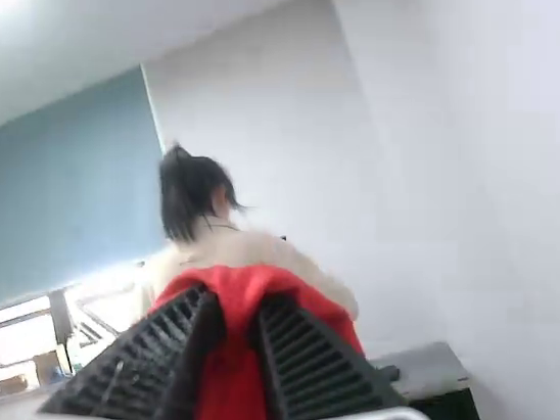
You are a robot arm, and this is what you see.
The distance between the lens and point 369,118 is 153.8 cm.
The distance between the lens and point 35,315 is 219.4 cm.
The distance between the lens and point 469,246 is 137.5 cm.
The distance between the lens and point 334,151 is 158.0 cm.
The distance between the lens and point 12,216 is 208.7 cm.
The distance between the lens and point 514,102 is 112.1 cm.
